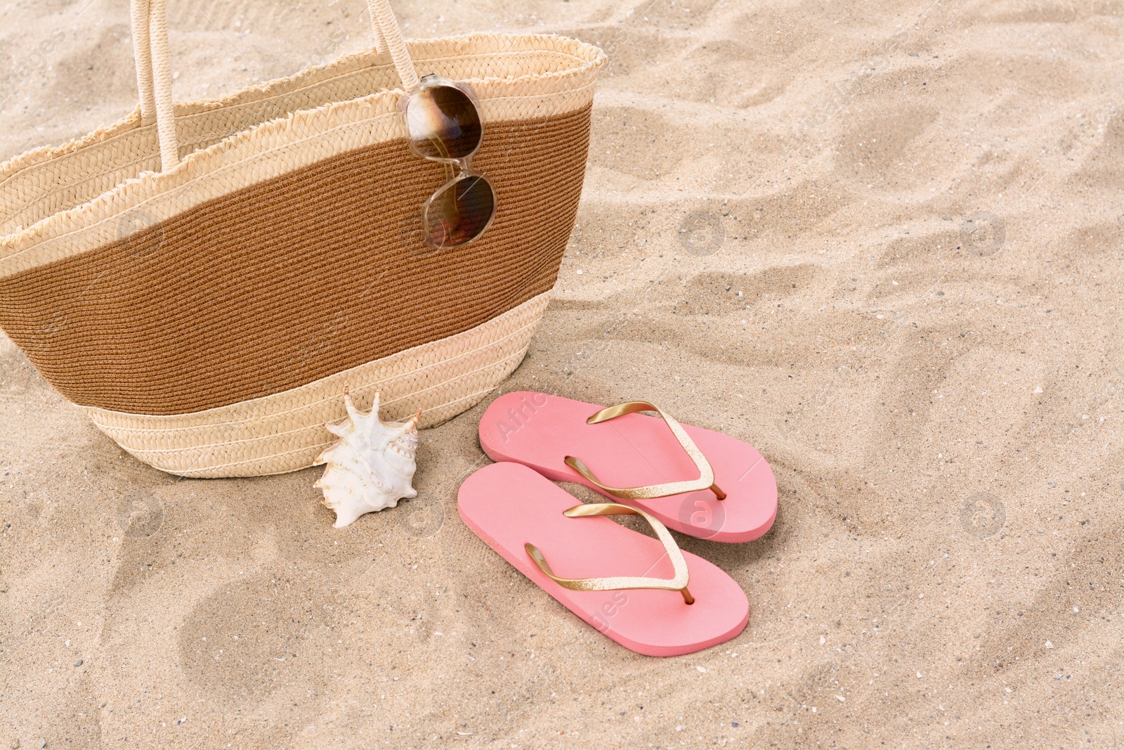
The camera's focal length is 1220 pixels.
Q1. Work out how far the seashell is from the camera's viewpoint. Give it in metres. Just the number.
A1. 1.008

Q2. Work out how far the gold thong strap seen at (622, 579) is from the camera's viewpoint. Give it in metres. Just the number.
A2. 0.923

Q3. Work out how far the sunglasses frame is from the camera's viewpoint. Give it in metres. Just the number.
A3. 0.958

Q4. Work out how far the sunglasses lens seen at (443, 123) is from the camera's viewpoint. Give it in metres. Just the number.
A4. 0.923

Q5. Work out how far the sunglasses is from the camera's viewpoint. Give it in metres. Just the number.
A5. 0.936

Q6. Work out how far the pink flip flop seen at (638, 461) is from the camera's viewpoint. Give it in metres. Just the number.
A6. 1.069

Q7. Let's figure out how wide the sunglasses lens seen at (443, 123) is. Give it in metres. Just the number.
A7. 0.062

